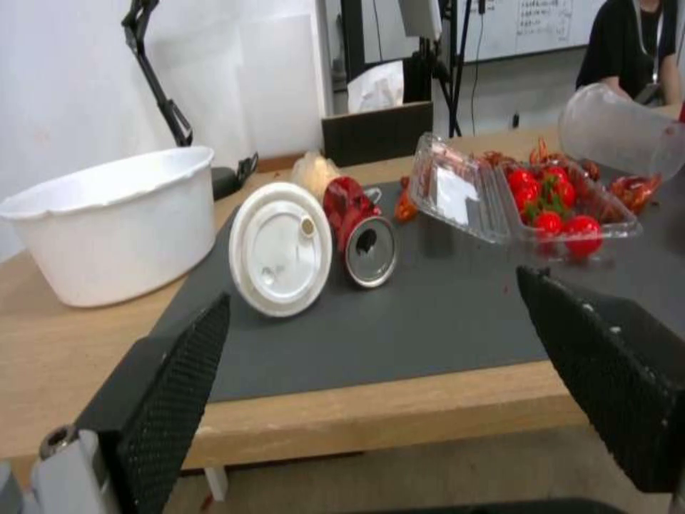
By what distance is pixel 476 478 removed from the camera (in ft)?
3.41

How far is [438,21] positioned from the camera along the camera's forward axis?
1.19 meters

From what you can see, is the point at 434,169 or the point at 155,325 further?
the point at 434,169

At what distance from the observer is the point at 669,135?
42.4cm

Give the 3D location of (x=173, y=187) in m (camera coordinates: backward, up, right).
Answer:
(-0.368, 0.060, -0.179)

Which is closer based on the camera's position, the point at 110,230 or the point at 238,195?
the point at 110,230

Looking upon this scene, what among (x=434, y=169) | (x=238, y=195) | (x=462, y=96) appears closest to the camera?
(x=434, y=169)

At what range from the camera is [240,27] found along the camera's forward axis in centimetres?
73.6

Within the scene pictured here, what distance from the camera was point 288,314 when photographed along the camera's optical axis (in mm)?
307

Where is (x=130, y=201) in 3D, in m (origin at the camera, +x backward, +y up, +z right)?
(-0.341, 0.045, -0.208)

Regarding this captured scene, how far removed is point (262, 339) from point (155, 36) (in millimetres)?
701

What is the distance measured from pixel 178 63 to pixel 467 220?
70.0 centimetres

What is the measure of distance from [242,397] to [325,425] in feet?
0.21

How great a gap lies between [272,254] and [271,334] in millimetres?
52

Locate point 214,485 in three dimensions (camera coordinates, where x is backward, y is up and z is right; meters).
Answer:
(-1.085, -0.524, -0.397)

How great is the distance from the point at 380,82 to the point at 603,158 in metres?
0.41

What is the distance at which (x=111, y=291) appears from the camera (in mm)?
371

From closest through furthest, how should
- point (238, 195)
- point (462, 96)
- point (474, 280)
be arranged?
point (474, 280), point (238, 195), point (462, 96)

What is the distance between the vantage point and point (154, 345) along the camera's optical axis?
85 millimetres

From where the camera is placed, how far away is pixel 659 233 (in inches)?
13.74

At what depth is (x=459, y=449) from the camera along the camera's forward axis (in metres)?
1.12

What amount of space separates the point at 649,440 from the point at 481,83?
298.2 cm

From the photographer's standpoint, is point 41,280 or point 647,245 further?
point 41,280
